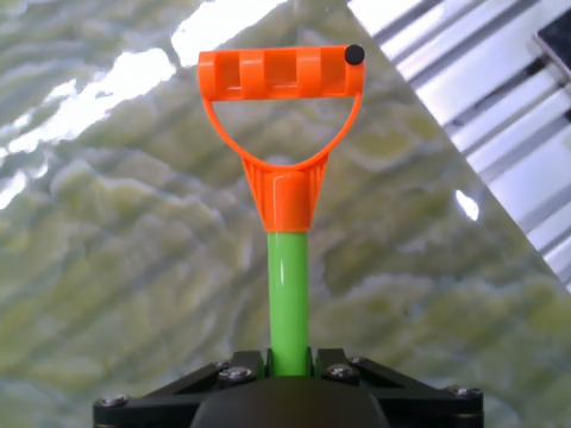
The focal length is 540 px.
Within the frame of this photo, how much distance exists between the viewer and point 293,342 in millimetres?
152

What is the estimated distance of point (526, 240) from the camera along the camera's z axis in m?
0.345

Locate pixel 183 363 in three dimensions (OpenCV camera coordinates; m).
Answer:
(-0.066, 0.097, 0.351)

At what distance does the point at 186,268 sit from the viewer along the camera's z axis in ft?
1.181

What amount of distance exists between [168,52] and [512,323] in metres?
0.295

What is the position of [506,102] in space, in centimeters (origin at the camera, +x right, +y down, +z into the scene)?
(15.0, -7.5, 36.2)

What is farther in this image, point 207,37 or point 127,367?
point 207,37

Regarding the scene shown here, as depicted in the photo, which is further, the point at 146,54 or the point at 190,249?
the point at 146,54

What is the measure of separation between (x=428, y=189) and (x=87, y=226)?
0.759 ft

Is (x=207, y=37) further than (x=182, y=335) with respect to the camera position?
Yes

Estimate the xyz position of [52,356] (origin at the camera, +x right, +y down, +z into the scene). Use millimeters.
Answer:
(-152, 93, 358)

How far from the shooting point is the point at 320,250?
0.355m

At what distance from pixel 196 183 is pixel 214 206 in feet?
0.066

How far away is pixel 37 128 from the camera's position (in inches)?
15.06

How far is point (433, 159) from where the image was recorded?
1.174 feet

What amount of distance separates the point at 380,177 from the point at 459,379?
0.453 feet

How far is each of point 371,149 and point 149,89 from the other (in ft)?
0.529

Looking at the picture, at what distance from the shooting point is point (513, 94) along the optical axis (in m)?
0.362

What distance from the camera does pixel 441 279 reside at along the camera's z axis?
0.346m

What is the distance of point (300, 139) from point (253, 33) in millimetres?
85

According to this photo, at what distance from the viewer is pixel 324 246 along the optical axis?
355 millimetres
